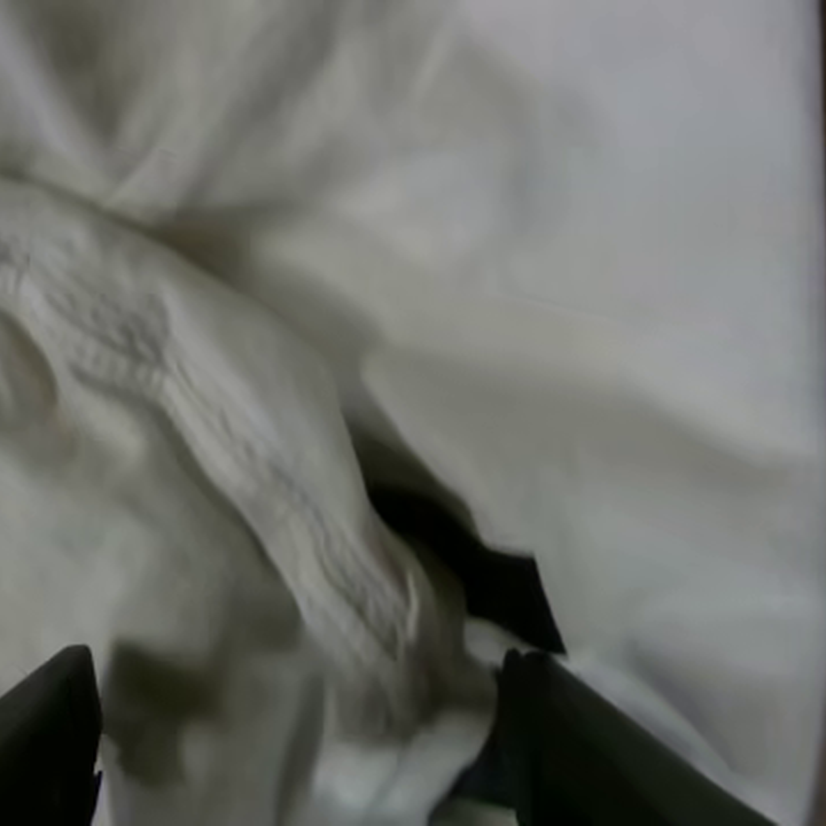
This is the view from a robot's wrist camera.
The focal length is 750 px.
Query: Teleop check — nudging the hand 2.5in forward, would it still be short of the white fabric at <499, 184>? Write 1 for yes and 0 for no.
Result: 0
Query: sideways offset the white fabric at <499, 184> vs gripper
Measure in inches.
Result: right: 1.0in
